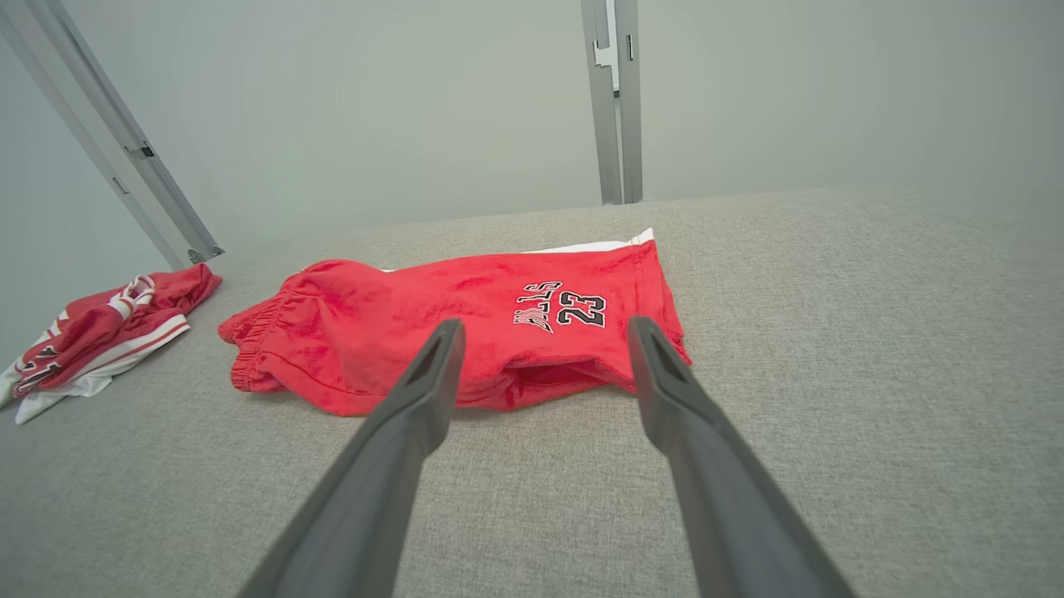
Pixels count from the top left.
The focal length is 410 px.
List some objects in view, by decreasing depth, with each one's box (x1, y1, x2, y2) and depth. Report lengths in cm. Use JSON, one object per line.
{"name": "red and white jersey", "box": [0, 264, 221, 424], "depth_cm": 32.8}
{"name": "red and white jersey", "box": [219, 230, 687, 415], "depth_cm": 26.3}

